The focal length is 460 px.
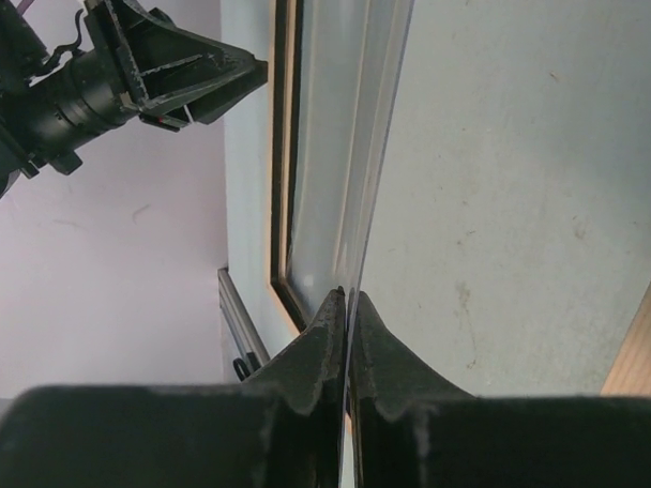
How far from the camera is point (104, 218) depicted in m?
0.703

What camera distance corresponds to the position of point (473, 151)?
0.628 ft

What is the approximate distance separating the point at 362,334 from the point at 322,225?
26.2cm

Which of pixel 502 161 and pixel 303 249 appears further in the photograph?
pixel 303 249

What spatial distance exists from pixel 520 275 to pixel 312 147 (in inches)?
8.65

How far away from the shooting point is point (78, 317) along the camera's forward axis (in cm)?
75.3

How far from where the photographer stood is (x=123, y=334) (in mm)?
796

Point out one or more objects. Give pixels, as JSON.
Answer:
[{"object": "thin clear pane", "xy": [364, 150]}]

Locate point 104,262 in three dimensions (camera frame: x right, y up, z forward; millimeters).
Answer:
(-341, -29, 731)

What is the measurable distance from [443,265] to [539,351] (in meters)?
0.063

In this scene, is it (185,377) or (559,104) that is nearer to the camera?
(559,104)

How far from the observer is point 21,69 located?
1.186 ft

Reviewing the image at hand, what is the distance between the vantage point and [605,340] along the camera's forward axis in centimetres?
14.5

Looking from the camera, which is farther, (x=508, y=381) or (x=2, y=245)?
(x=2, y=245)

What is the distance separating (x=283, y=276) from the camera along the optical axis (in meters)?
0.445

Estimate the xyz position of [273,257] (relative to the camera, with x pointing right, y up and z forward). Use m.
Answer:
(-0.048, -0.013, 0.441)

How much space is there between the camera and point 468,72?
18.8cm

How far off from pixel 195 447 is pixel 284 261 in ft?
1.343
